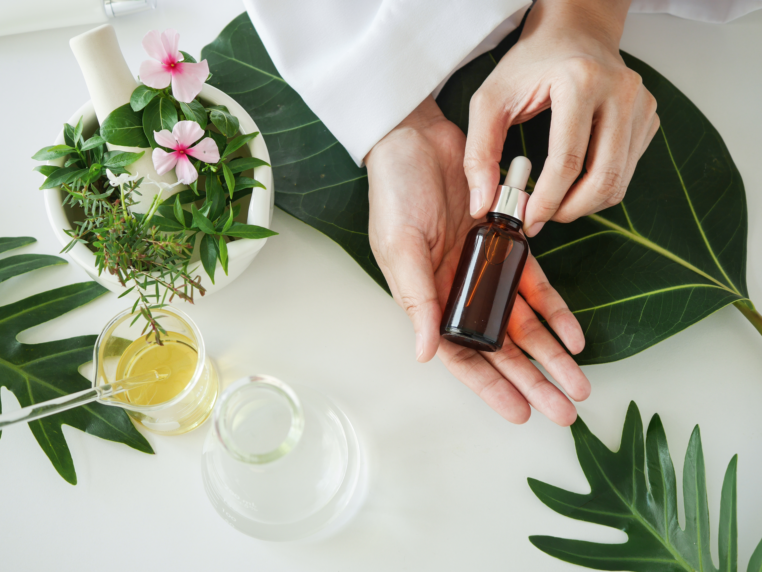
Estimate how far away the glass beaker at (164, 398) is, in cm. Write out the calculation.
Opposite edges: (164, 306), (164, 434)
Physical size ≈ 6.6 cm
Apparent size = 434 − 306 = 128 px
Focal length ≈ 1320 px
Distance from the camera = focal length × physical size / apparent size = 1320 × 6.6 / 128 = 68.1 cm
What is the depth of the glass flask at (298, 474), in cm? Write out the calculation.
Opposite edges: (201, 460), (359, 460)
Physical size ≈ 7.6 cm
Apparent size = 359 − 201 = 158 px
Distance from the camera = focal length × physical size / apparent size = 1320 × 7.6 / 158 = 63.5 cm
